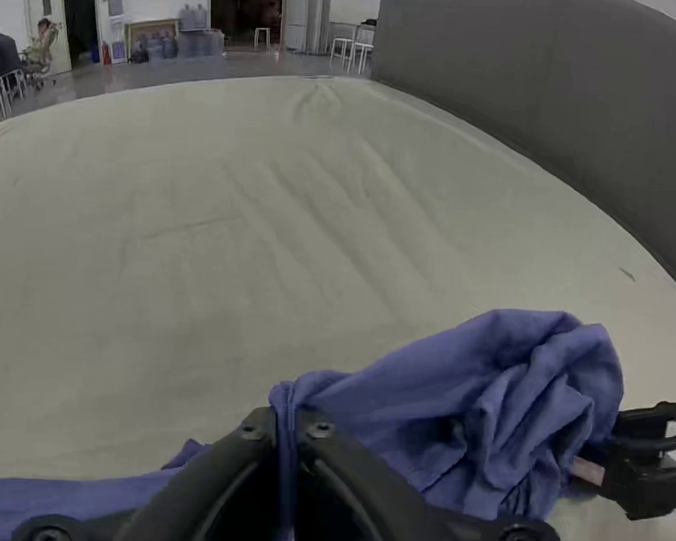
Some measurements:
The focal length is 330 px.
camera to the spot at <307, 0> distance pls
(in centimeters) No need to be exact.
471 cm
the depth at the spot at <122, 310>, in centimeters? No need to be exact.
24 cm
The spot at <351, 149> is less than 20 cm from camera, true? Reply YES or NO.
NO
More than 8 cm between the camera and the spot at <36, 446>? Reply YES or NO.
YES
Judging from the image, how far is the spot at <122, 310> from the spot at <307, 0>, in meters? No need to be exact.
6.72 m
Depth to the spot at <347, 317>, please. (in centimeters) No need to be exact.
28 cm
